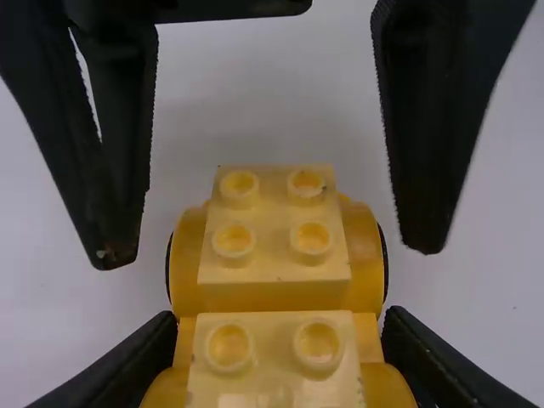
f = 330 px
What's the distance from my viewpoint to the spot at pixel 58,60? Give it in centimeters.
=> 6 centimeters
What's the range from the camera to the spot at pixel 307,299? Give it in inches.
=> 3 inches
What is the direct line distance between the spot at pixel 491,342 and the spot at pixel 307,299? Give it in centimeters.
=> 7 centimeters
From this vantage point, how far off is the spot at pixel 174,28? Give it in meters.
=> 0.23 meters
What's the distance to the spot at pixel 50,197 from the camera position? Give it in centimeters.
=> 14 centimeters
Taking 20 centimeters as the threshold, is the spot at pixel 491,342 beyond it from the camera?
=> no
